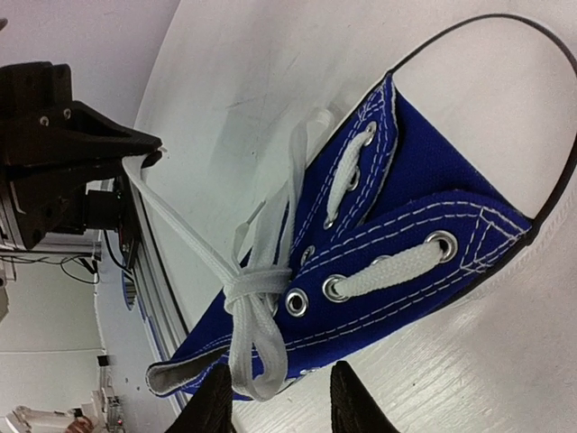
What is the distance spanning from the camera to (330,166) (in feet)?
0.412

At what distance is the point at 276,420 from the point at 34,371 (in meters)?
1.798

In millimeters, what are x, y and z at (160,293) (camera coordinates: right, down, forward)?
(-137, 87, 327)

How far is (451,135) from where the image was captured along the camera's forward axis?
7.6 centimetres

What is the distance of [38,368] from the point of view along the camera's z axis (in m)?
1.187

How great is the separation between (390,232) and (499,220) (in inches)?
1.21

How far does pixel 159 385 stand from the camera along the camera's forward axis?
158 mm

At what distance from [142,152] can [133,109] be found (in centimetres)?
48.9

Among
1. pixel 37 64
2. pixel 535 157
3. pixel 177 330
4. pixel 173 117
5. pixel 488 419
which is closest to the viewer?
pixel 535 157

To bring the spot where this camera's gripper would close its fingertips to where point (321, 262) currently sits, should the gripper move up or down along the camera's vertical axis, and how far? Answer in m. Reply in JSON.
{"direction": "up", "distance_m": 0.037}

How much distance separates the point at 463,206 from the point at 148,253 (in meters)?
0.371

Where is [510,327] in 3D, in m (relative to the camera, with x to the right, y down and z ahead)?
(0.087, 0.042, 0.091)

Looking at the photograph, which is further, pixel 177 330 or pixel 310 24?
pixel 177 330

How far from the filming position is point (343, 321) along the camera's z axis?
0.094 meters

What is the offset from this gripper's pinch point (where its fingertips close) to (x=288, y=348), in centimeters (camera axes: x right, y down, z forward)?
(0.0, -0.4, 1.1)

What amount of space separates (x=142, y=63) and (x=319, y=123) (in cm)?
47.7

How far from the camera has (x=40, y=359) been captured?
120.8 cm

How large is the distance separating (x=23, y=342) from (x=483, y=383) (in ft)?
6.147

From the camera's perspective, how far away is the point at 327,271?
0.310ft

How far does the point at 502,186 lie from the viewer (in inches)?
2.58

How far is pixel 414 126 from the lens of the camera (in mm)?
87

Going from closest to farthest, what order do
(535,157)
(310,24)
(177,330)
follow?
1. (535,157)
2. (310,24)
3. (177,330)

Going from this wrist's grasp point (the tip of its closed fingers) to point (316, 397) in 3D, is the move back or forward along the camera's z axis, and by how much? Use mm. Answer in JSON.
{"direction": "forward", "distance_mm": 68}

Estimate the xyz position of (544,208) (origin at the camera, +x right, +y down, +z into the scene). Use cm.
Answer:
(7.1, -0.2, 6.3)

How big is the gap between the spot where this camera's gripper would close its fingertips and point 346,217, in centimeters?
5.6

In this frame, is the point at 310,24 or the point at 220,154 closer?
the point at 310,24

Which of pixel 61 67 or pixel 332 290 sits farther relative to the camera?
pixel 61 67
